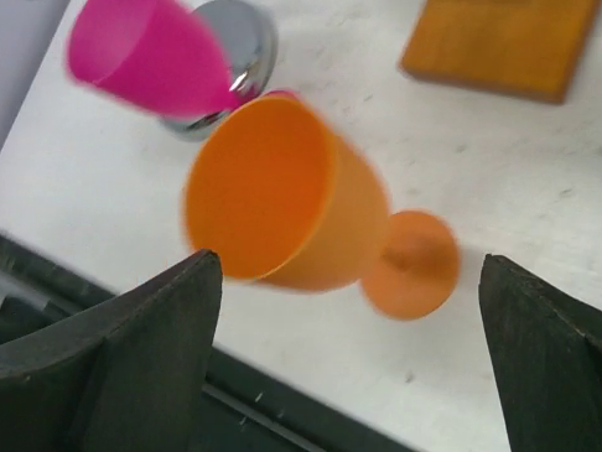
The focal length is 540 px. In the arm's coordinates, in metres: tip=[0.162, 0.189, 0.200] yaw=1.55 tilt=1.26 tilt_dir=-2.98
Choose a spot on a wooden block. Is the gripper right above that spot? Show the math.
Wooden block: at (510, 10)
Where the gripper would land: (520, 325)
Gap right in the image ~ 0.017 m
Gap up in the image ~ 0.206 m
Image right, in the arm's axes = (cos(yaw), sin(yaw)) = (cos(1.55), sin(1.55)) = (0.021, 1.000)
Image up, in the arm's axes = (-sin(yaw), cos(yaw)) = (-1.000, 0.021)
Move = gap right * image right + gap up * image up = 0.017 * (0.021, 1.000) + 0.206 * (-1.000, 0.021) = (-0.206, 0.021) m
Goal = tip + move = (0.162, 0.189) + (-0.206, 0.021) = (-0.044, 0.210) m
Length of the move = sqrt((-0.206)**2 + 0.021**2) = 0.207 m
Lined up (within 0.02 m)? 0.207 >= 0.02, so no
